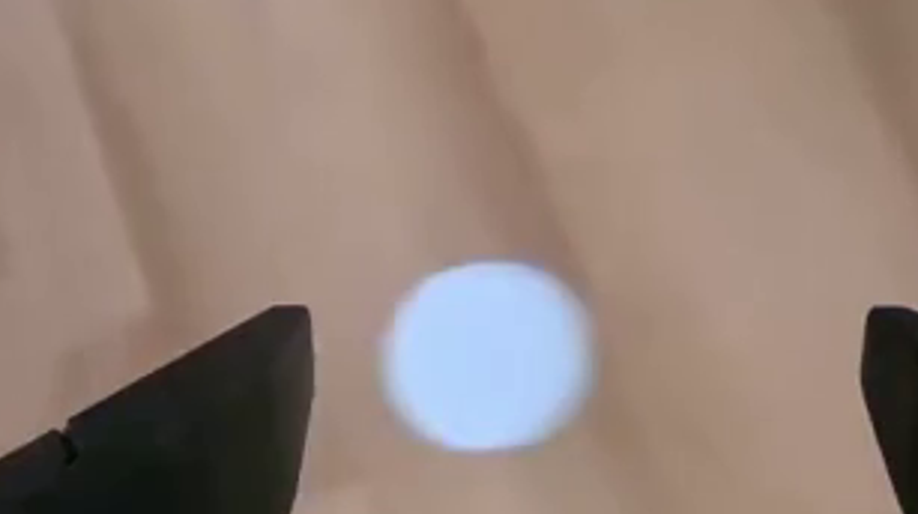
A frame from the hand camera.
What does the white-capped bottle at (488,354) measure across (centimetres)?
Around 4.9 centimetres, I'd say.
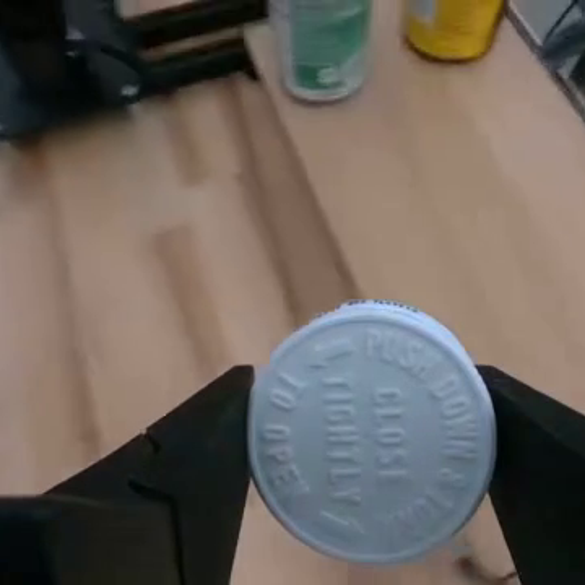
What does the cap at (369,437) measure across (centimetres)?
Around 4.4 centimetres, I'd say.
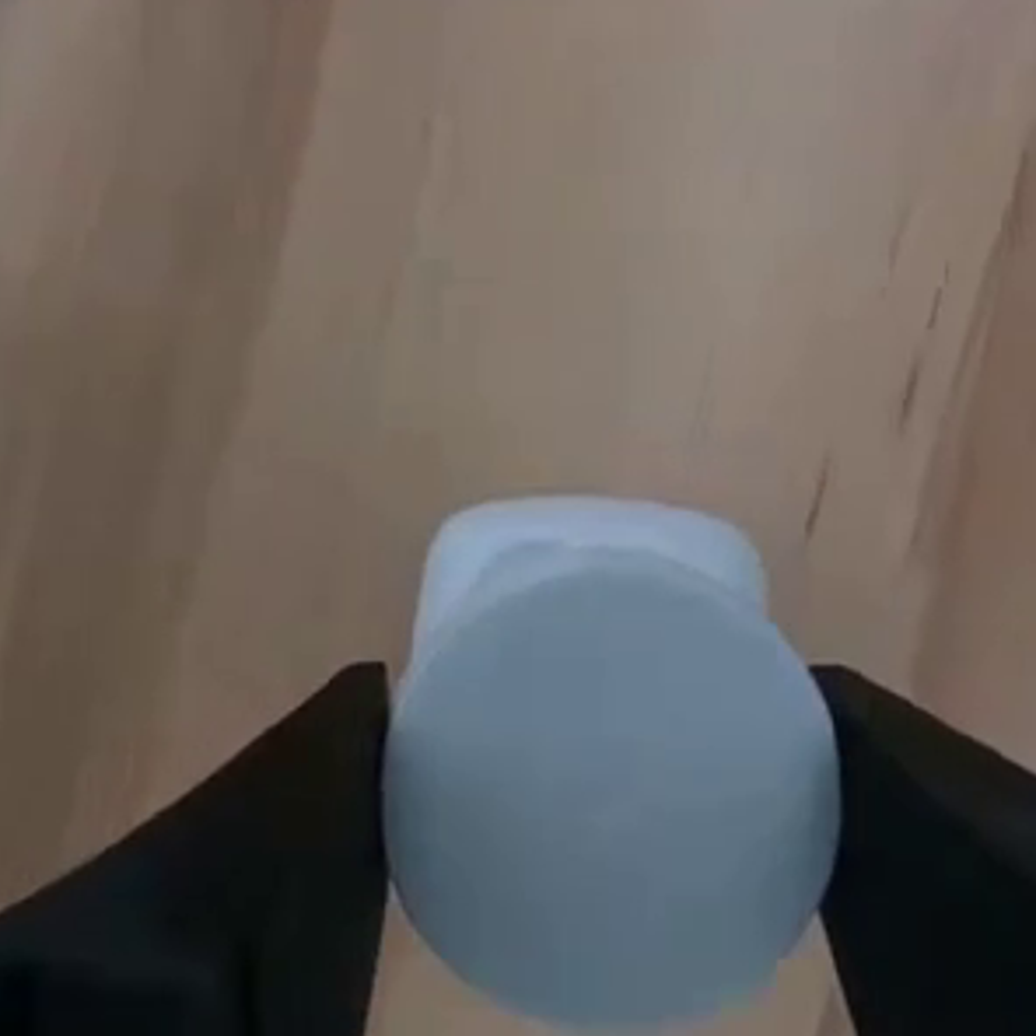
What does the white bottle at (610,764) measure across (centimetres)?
Around 3.6 centimetres, I'd say.
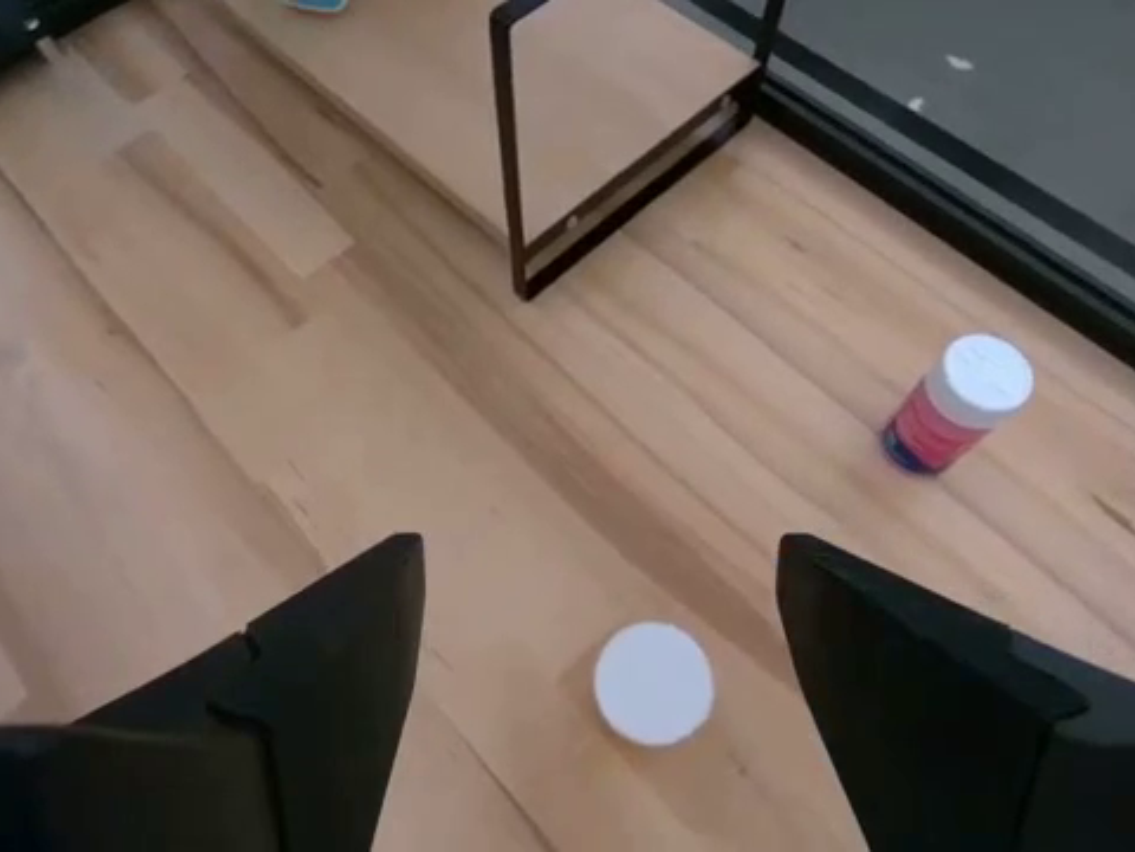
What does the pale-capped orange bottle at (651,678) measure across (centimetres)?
Around 4.5 centimetres, I'd say.
